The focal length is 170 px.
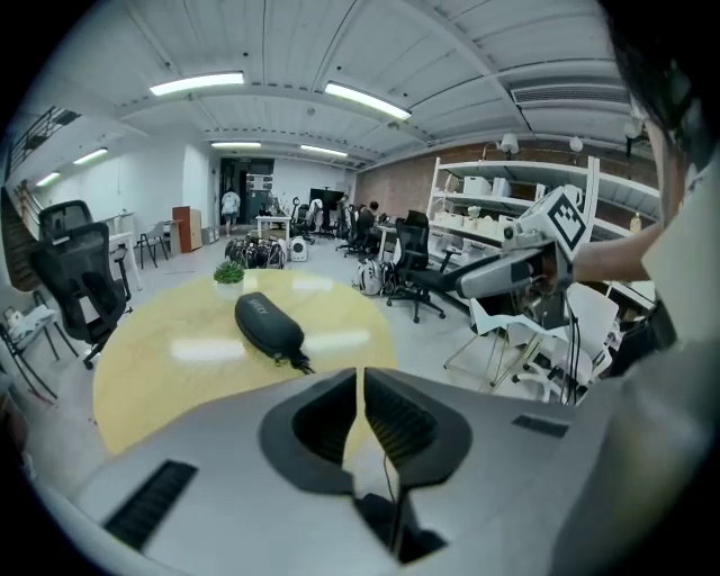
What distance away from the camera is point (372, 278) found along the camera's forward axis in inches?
80.18

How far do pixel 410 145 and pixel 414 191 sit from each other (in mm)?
1327

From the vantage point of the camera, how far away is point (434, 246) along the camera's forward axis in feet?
7.341

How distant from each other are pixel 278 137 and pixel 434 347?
5.196 meters

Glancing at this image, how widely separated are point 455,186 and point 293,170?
4.859m

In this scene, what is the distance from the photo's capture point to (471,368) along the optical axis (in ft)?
3.781

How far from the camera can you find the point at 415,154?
3.120m

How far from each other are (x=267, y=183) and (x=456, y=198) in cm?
539.7

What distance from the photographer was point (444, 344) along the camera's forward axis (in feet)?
4.582

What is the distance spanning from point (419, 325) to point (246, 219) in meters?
5.901

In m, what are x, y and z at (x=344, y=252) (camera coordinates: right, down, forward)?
(-0.374, -0.742, 3.822)

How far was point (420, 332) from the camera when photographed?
1531mm

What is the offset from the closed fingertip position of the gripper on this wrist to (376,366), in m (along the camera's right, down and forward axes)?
(0.015, 0.072, 0.136)

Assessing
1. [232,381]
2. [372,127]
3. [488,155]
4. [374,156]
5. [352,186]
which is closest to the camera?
[232,381]

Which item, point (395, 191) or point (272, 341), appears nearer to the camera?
point (272, 341)

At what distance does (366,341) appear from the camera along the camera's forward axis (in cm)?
29.7

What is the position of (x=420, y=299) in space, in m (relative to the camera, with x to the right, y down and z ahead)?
(0.678, 0.172, 1.885)

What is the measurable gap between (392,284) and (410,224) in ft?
2.462

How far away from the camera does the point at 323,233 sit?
5.528 m

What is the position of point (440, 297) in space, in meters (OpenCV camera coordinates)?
(1.155, 0.185, 2.335)

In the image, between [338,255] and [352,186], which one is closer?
[338,255]

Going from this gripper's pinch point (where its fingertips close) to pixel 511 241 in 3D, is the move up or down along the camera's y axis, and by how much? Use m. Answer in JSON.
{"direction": "up", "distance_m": 0.113}

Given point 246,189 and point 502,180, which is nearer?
point 502,180

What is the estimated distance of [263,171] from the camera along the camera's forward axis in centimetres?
435.0

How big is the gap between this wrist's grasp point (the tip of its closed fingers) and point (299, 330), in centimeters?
15.9

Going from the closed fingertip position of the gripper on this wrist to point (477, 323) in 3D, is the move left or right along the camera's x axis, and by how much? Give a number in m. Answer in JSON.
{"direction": "right", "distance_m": 0.546}

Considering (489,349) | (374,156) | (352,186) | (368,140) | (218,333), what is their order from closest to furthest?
(218,333)
(489,349)
(368,140)
(374,156)
(352,186)
